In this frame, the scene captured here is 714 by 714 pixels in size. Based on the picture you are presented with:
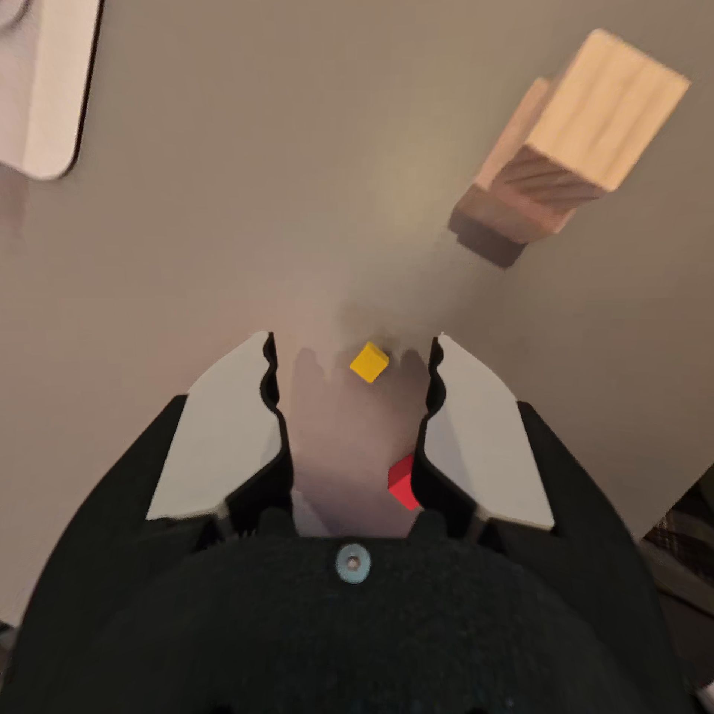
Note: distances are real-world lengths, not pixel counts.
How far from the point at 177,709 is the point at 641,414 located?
293 millimetres

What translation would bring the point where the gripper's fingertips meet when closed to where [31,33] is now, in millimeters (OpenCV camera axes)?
(-214, -204, 54)

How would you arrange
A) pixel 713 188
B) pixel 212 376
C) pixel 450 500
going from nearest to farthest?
pixel 450 500 → pixel 212 376 → pixel 713 188

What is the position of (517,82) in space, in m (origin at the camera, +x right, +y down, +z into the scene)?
(0.097, -0.165, 0.180)

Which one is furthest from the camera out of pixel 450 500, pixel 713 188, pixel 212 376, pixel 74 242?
pixel 74 242

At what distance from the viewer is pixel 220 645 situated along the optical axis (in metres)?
0.041

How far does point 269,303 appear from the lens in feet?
0.752

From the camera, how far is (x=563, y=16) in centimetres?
17.0

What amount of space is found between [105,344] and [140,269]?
0.244 ft

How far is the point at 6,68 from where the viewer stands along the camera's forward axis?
20.5 cm

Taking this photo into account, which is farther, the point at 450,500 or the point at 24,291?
the point at 24,291

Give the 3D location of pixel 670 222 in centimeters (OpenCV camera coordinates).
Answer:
(19.7, -8.5, 18.8)

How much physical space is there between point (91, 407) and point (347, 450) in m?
0.233

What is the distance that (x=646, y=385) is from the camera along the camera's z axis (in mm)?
213

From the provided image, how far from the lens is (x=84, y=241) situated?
233 mm

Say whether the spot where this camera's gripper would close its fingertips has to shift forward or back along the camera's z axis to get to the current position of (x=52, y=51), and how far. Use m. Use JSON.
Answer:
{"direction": "forward", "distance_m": 0.056}

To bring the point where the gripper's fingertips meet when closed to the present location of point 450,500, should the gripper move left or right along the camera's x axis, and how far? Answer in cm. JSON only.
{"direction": "right", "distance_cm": 2.2}

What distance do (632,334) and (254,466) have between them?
0.844 ft

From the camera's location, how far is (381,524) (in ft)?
0.869

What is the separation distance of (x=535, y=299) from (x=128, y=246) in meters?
0.303

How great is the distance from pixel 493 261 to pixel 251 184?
176mm

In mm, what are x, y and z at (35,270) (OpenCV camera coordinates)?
(-260, -70, 243)

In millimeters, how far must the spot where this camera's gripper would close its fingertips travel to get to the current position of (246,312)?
126

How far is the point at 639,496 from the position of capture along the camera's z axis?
23.3cm

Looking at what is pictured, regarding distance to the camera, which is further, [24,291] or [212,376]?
[24,291]

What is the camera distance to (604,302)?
204mm
